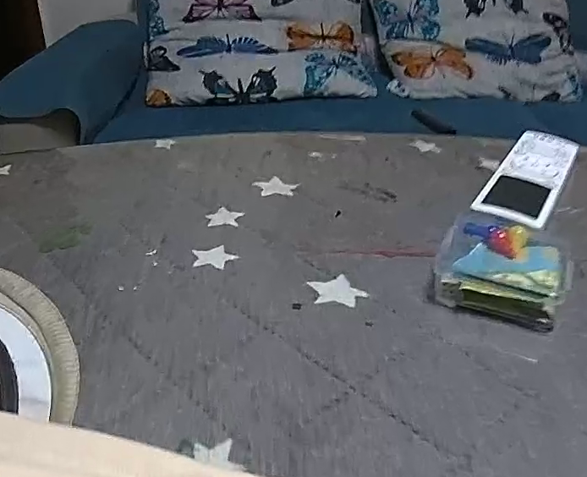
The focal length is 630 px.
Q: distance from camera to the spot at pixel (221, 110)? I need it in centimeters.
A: around 157.0 cm
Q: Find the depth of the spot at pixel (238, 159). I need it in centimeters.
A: around 46.3 cm
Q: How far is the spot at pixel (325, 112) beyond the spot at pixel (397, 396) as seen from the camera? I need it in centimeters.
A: around 130.6 cm
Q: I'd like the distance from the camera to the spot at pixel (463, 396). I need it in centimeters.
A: around 24.8 cm
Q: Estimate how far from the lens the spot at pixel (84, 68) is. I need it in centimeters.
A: around 137.8 cm
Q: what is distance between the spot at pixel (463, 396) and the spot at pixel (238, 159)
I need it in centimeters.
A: around 27.0 cm
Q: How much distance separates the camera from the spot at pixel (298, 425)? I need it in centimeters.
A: around 23.5 cm
